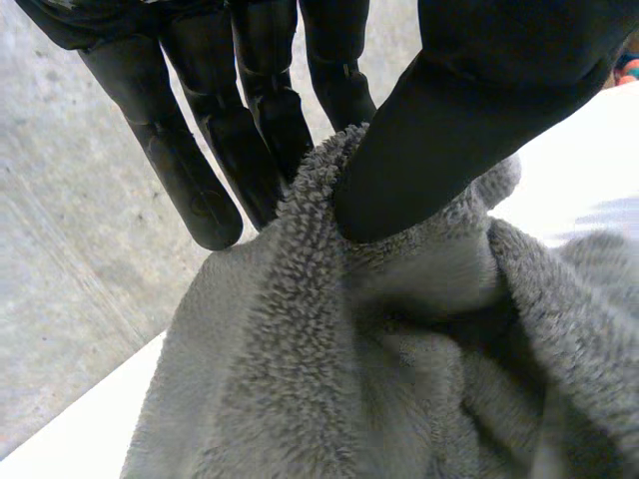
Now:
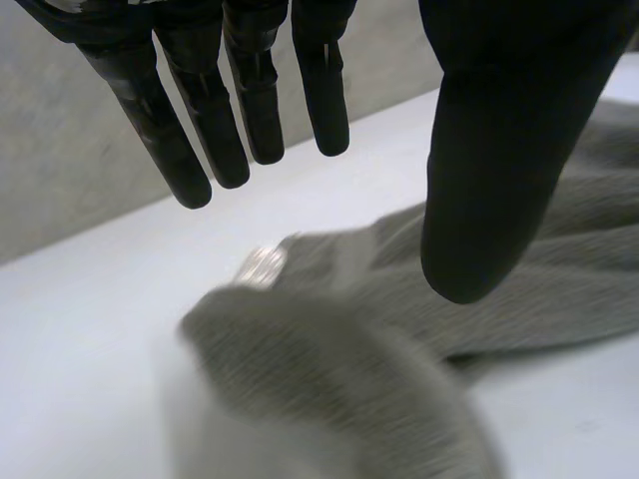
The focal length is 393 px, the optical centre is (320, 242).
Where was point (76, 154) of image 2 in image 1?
out of view
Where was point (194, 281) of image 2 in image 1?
out of view
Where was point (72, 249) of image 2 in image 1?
out of view
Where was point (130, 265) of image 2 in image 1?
out of view
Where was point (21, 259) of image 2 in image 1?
out of view
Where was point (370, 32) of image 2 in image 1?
hidden
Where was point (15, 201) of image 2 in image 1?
out of view
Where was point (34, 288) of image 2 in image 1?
out of view
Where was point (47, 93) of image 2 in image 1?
out of view
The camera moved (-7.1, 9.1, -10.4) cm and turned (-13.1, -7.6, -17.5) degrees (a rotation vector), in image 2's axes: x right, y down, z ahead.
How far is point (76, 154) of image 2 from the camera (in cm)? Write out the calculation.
Same point in image 1: out of view, so can't triangulate
Depth ≈ 55.8 cm
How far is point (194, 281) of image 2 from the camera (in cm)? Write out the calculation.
Same point in image 1: out of view, so can't triangulate
Depth ≈ 37.1 cm
